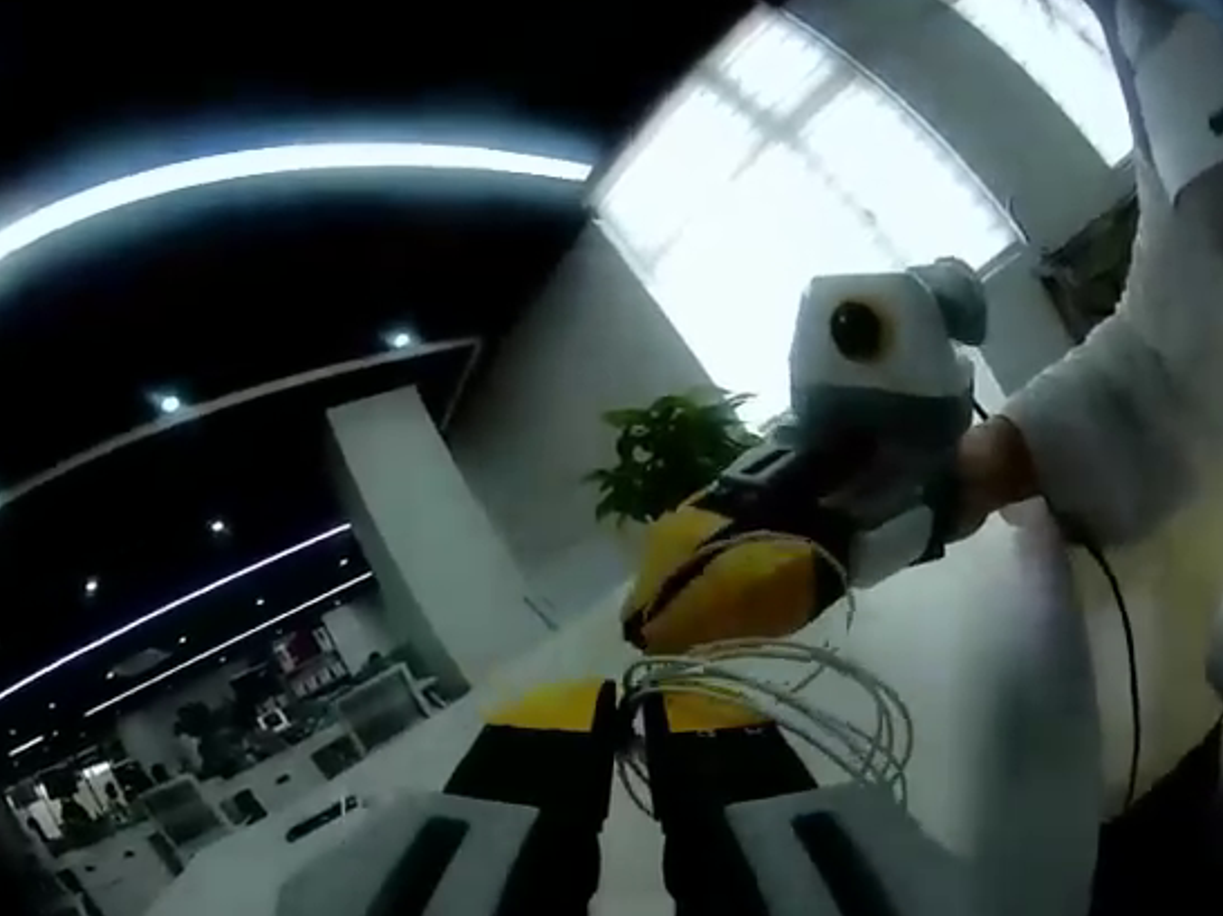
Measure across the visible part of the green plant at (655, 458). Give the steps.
True size ≈ 34.4 cm
Edges: (586, 479), (747, 432)
Size in pixels = sqrt((747 - 586)^2 + (479 - 432)^2) = 168 px
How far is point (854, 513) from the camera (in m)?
0.13
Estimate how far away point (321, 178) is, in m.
1.51
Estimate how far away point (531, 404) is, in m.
3.33
